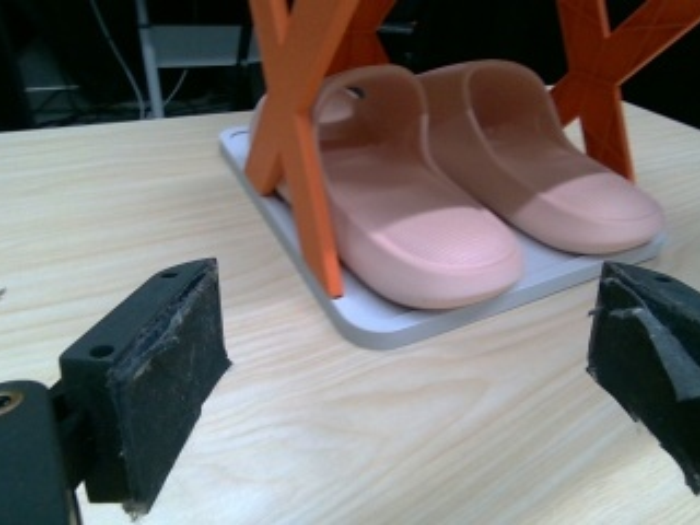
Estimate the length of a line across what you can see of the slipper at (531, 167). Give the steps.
Physical span ≈ 16.6 cm
Edge pixels: (440, 69), (611, 253)
Apparent span = √((611 - 440)² + (253 - 69)²) = 251 px
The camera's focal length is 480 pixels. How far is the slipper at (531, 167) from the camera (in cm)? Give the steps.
Distance = focal length × physical span / apparent span = 480 × 16.6 / 251 = 31.7 cm
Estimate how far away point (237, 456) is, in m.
0.176
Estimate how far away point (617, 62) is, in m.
0.321
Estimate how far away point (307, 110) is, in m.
0.225
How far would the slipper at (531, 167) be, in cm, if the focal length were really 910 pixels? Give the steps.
Distance = focal length × physical span / apparent span = 910 × 16.6 / 251 = 60.2 cm
